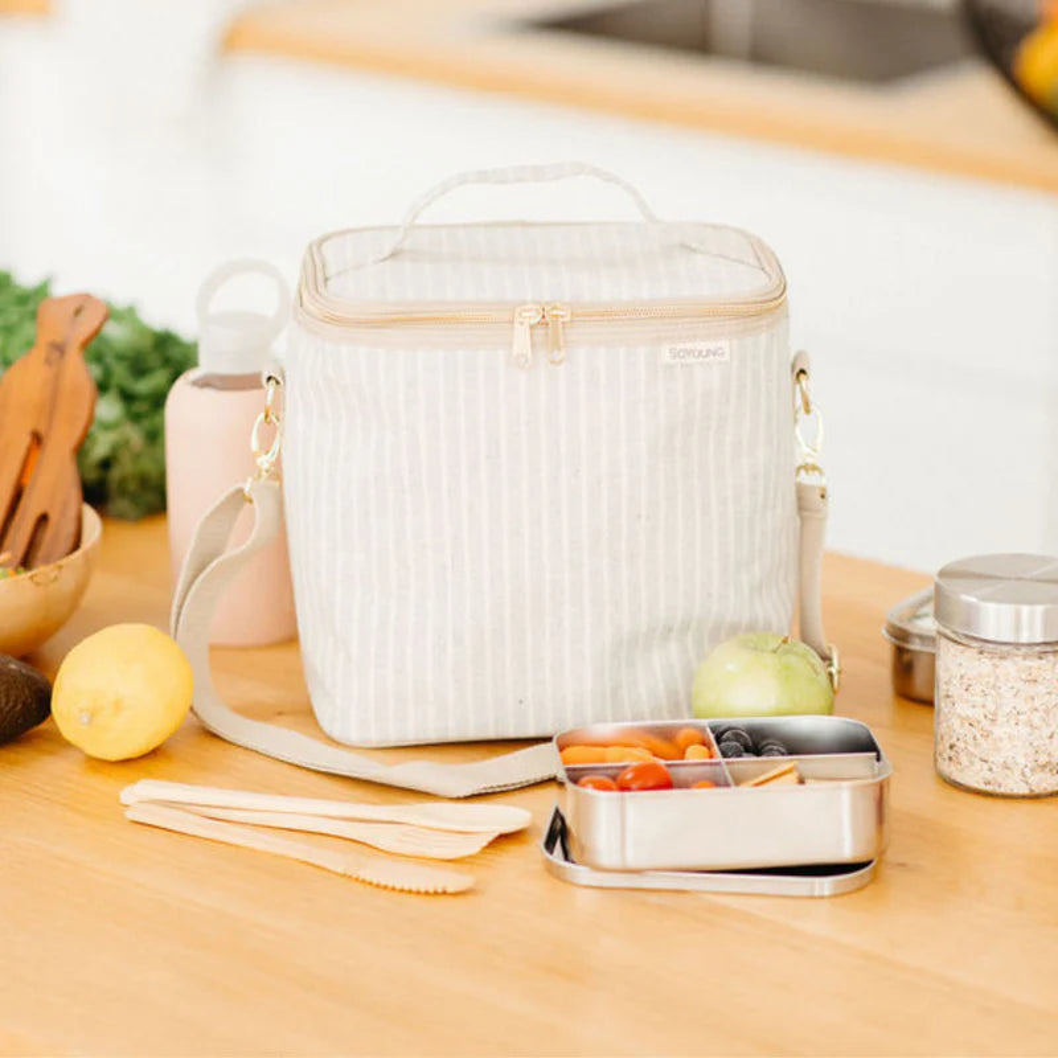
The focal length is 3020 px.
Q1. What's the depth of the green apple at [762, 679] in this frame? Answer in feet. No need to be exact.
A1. 5 ft

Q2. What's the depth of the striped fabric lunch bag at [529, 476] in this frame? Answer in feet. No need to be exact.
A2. 5 ft

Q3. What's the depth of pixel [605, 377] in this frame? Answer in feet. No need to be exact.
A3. 5 ft

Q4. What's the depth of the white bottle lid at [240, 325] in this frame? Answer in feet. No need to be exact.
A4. 6 ft

